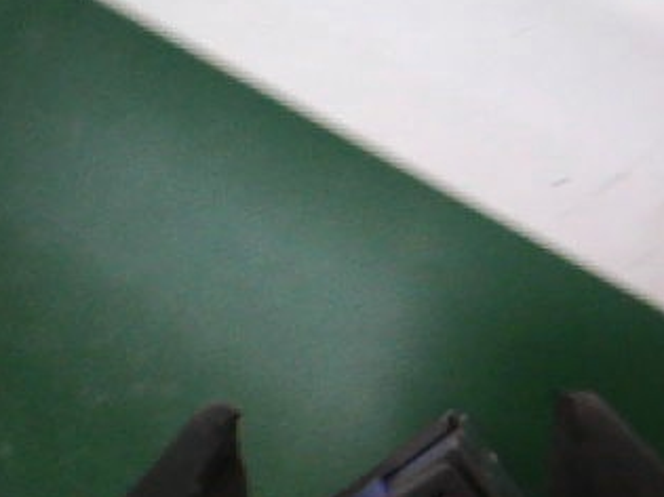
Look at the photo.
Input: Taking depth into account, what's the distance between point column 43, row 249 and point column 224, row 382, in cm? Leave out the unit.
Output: 5
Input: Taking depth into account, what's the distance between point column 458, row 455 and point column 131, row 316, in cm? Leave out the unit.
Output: 11
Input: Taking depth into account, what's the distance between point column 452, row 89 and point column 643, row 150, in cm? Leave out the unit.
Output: 6
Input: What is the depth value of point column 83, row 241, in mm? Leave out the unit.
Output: 240
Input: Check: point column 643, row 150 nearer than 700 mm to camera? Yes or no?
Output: yes
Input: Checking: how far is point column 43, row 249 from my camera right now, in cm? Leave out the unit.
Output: 24
